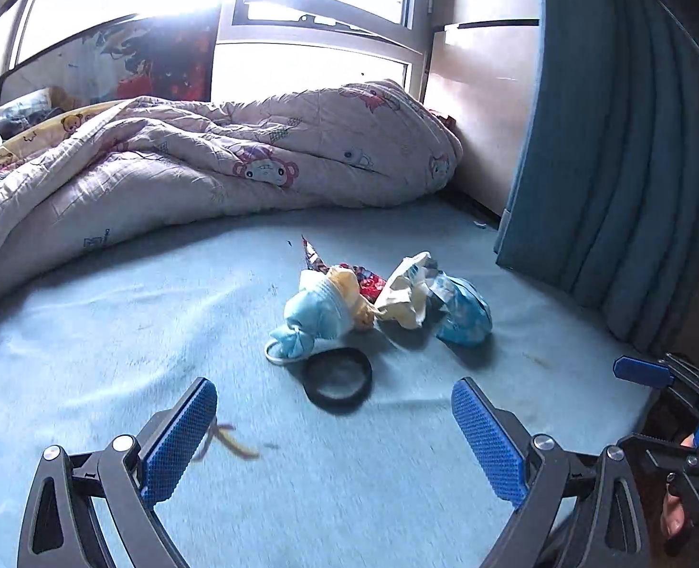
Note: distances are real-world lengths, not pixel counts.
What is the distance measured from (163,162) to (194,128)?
0.151m

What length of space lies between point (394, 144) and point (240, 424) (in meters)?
0.487

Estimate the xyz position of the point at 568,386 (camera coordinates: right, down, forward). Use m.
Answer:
(0.217, 0.096, 0.217)

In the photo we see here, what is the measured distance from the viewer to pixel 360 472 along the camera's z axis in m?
0.147

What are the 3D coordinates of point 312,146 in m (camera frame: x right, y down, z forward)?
(-0.060, -0.232, 0.454)

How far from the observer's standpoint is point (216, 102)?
0.520m

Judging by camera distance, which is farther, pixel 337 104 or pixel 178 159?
pixel 337 104

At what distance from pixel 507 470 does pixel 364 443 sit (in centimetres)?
11.9

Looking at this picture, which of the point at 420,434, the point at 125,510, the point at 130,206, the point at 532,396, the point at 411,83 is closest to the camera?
the point at 125,510

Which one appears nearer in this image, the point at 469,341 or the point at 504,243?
the point at 469,341

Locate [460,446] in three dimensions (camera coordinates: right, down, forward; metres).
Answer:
(0.076, 0.107, 0.166)

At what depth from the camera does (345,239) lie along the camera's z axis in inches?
16.67

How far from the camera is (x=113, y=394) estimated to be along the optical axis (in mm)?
154

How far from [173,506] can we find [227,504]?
1.28 inches

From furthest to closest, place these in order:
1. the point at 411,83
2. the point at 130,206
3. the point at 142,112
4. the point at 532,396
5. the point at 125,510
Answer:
1. the point at 411,83
2. the point at 142,112
3. the point at 130,206
4. the point at 532,396
5. the point at 125,510

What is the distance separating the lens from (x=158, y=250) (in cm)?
34.2

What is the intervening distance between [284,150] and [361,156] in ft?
0.423

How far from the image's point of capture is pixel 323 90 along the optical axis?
445mm

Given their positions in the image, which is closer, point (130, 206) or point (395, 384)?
point (395, 384)

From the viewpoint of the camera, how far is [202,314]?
0.807ft

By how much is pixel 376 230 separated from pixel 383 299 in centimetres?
24.2

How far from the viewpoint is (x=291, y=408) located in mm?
181

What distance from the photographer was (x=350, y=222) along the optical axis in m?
0.487
